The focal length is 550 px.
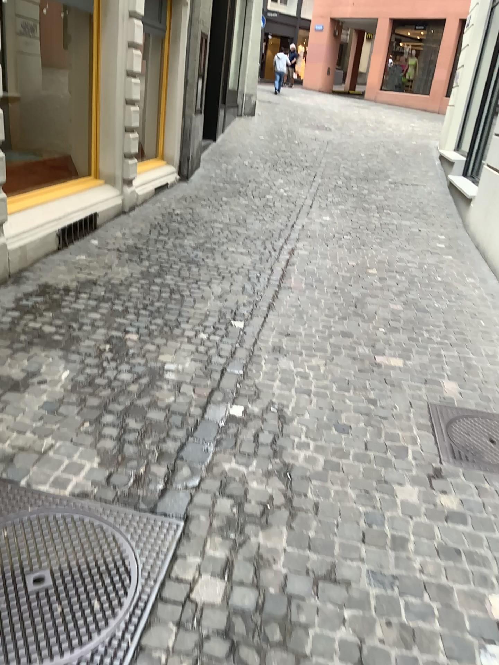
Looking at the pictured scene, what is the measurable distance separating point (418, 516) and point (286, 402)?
98 cm

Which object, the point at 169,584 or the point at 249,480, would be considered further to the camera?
the point at 249,480

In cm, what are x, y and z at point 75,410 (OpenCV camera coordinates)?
(-87, 43, 280)

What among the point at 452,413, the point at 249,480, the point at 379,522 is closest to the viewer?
the point at 379,522

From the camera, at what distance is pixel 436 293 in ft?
15.8

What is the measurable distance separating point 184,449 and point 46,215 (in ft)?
10.3

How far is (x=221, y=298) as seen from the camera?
4.40 m

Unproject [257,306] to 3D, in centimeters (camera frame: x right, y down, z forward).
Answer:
(7, -15, 435)

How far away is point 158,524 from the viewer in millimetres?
2146

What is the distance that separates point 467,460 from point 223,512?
4.23 ft

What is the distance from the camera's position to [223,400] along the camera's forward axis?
3051mm

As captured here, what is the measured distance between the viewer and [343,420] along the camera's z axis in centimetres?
295

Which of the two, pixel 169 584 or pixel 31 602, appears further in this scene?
pixel 169 584

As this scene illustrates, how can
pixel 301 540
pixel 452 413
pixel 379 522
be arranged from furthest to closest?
1. pixel 452 413
2. pixel 379 522
3. pixel 301 540

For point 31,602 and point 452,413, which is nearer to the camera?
point 31,602

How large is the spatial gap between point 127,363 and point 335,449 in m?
1.35

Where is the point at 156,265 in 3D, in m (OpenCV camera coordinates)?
(-0.81, -0.53, 4.83)

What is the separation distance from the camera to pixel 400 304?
4.56m

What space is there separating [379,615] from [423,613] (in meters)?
0.16

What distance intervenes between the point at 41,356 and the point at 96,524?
1485 millimetres

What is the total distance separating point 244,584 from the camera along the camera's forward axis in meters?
1.93

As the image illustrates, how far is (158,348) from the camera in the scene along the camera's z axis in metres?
3.56

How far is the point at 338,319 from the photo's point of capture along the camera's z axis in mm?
4195
